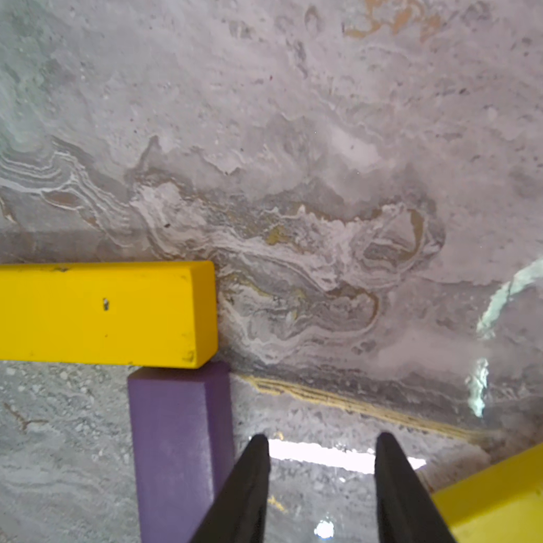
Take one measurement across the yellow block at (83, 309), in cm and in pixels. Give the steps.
Physical size ≈ 3.0 cm
Edges: (83, 264), (84, 362)
Size in pixels = √((84 − 83)² + (362 − 264)²) = 98 px
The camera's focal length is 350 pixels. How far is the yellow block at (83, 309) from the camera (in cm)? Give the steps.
Depth = focal length × physical size / size in pixels = 350 × 3.0 / 98 = 10.7 cm
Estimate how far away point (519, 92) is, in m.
0.100
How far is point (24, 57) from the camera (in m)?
0.124
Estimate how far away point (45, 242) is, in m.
0.131
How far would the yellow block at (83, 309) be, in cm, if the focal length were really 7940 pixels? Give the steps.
Depth = focal length × physical size / size in pixels = 7940 × 3.0 / 98 = 243.1 cm
